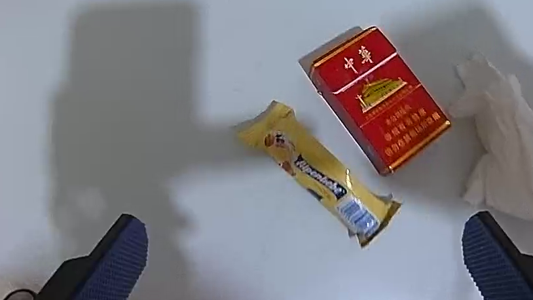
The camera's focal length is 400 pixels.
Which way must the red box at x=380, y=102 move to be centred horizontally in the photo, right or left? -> left
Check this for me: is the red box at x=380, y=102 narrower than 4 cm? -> no
